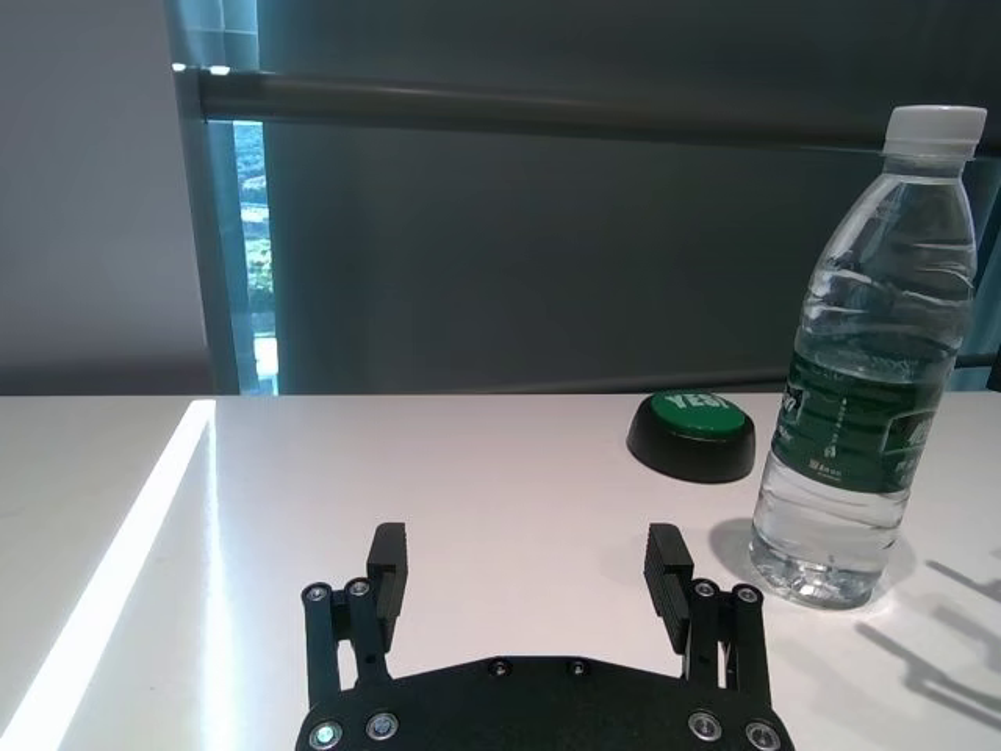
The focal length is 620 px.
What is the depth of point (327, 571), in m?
0.306
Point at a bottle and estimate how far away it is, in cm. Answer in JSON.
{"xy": [887, 304], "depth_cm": 24.6}
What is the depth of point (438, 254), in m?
0.937
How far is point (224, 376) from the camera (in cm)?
59.8
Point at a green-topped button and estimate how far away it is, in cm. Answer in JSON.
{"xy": [693, 437], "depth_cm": 39.6}
